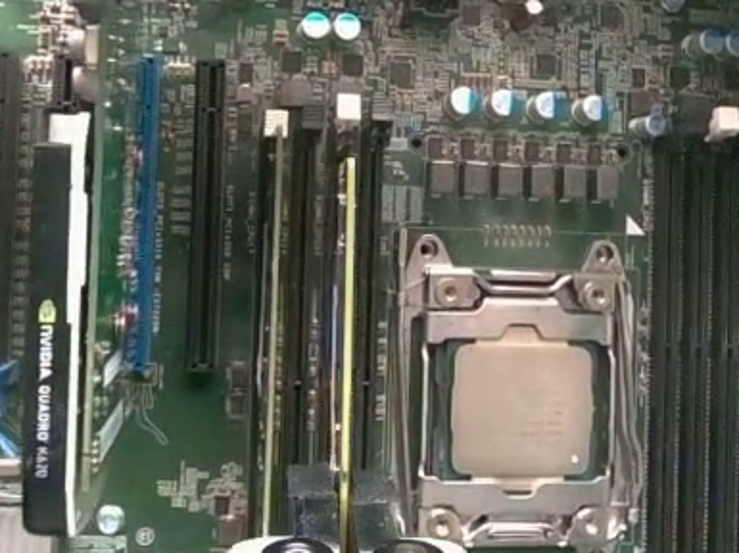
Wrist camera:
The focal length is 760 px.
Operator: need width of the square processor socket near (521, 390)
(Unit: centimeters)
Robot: 4.4 centimeters
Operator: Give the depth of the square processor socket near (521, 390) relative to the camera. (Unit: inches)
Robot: 9.0 inches
